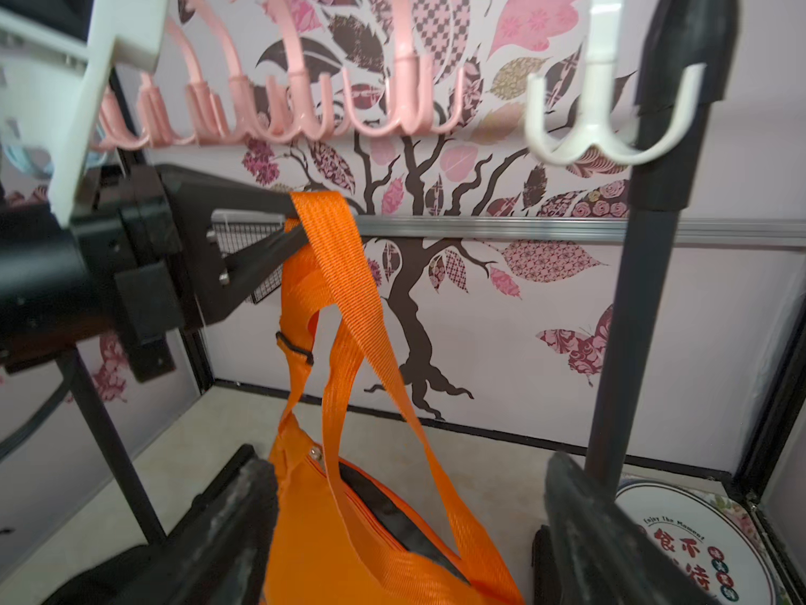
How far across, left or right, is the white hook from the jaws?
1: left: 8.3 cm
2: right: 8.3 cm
2
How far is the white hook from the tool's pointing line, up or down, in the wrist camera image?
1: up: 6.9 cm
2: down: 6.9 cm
1
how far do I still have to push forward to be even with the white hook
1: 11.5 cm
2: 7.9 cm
1
